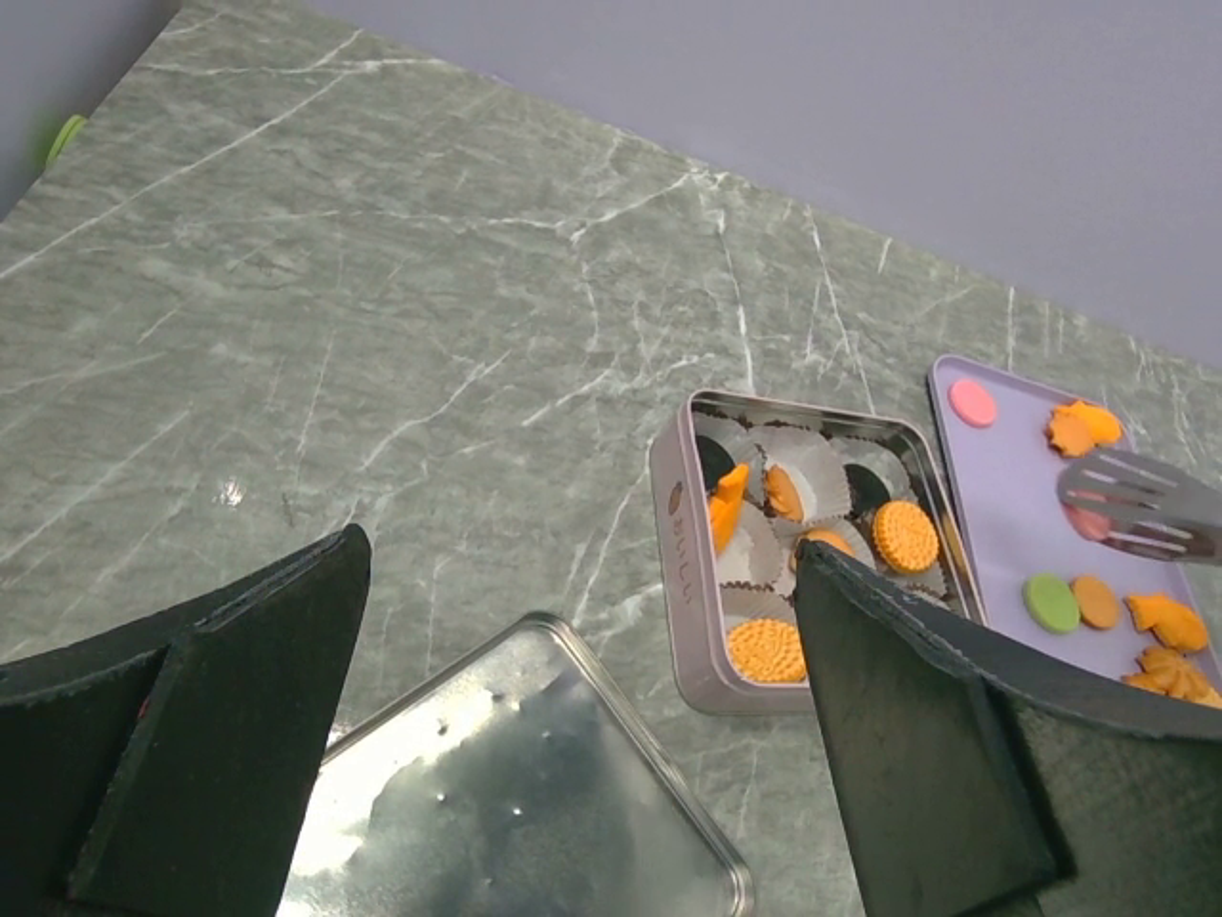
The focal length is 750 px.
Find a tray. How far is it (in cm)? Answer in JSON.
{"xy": [1003, 469], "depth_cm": 60.3}
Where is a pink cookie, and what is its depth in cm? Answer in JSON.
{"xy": [974, 402], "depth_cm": 62.7}
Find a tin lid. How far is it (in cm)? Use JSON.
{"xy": [506, 791], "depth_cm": 35.7}
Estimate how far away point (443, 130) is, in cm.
57.7
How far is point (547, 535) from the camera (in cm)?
43.4
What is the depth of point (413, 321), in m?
0.476
